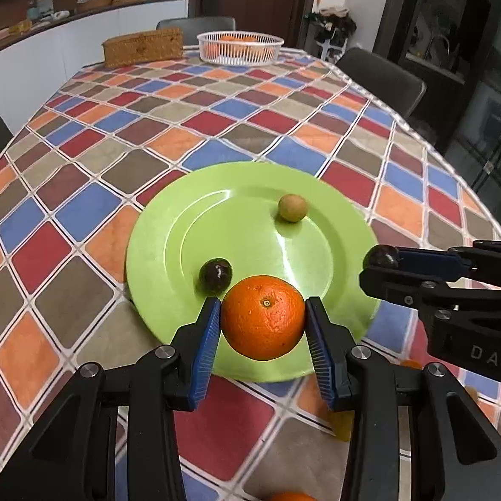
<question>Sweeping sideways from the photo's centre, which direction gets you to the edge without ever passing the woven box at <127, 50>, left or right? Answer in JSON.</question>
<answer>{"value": "right"}</answer>
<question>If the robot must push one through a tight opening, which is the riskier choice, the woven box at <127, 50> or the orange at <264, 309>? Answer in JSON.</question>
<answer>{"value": "the woven box"}</answer>
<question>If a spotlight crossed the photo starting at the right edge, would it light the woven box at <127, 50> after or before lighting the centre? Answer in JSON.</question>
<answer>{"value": "after"}</answer>
